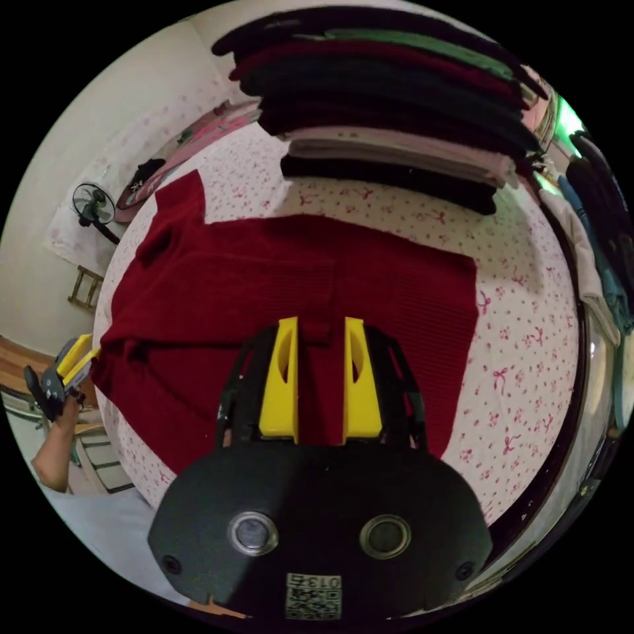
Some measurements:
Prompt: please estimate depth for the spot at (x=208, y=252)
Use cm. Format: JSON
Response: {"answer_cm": 24.6}

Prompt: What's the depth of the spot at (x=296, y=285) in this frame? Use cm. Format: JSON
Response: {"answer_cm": 20.1}

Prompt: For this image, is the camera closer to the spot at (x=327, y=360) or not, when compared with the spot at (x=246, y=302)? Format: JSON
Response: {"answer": true}

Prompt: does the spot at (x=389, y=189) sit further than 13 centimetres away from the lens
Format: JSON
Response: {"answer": true}

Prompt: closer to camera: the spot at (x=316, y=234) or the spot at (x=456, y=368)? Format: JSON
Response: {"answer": "spot at (x=456, y=368)"}

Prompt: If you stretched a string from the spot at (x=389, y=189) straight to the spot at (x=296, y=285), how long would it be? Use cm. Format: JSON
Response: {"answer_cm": 21.8}

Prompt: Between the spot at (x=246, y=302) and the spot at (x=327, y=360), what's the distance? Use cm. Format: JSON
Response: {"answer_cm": 11.7}

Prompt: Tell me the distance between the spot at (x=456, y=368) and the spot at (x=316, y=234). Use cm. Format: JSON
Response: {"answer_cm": 22.0}

